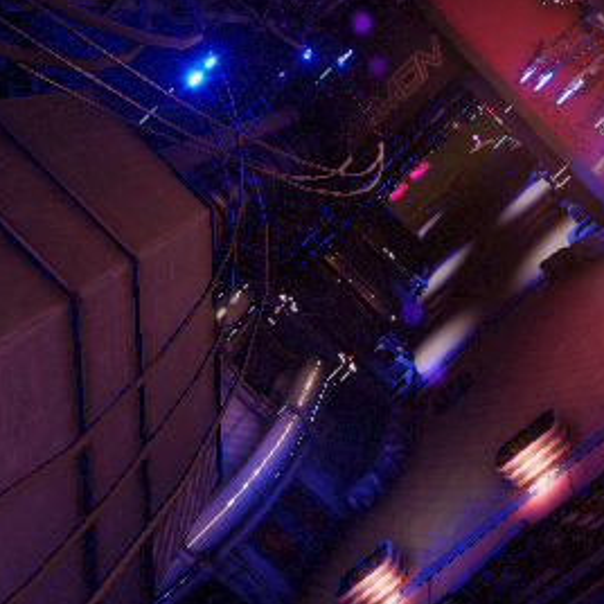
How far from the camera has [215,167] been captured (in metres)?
21.3

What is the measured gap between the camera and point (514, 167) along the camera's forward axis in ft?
180

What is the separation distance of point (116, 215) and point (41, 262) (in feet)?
6.41

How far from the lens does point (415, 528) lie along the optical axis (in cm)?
2416

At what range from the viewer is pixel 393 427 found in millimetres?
30269

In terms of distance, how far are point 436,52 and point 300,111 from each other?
6001 mm

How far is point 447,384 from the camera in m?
31.3

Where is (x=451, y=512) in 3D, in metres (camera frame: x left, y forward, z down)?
(-4.68, 22.92, 6.14)

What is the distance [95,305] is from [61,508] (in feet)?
6.85

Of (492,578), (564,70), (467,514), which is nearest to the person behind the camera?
(492,578)

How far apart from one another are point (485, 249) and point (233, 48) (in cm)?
2089

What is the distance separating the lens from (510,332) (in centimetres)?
2976

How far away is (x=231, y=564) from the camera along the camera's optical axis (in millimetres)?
27554

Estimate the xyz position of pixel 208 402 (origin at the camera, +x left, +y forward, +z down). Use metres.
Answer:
(1.46, 12.75, 1.52)

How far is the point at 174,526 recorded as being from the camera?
11744mm

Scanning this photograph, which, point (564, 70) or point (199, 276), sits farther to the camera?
point (564, 70)

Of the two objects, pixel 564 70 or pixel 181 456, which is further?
pixel 564 70

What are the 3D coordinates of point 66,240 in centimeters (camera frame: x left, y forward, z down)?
(264, 866, -79)

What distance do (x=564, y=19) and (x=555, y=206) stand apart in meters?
14.5

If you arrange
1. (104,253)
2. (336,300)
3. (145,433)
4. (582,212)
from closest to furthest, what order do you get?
(104,253)
(145,433)
(582,212)
(336,300)

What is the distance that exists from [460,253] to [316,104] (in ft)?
69.5

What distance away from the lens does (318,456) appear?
29642 millimetres

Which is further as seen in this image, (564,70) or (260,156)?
(564,70)
